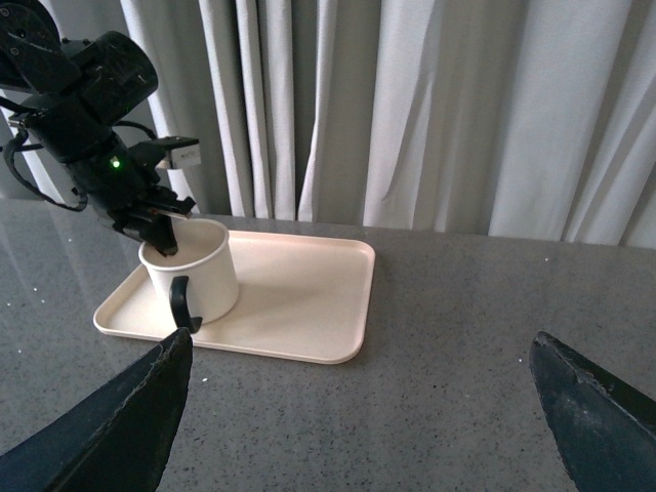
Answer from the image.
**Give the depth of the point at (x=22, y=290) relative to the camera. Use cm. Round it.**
52 cm.

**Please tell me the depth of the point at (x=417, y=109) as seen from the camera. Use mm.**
504 mm.

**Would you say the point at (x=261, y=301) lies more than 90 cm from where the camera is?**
Nope.

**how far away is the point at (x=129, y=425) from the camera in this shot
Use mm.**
72 mm.

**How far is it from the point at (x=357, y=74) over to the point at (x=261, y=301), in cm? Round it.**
32 cm.

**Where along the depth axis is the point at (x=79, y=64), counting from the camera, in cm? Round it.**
31 cm.

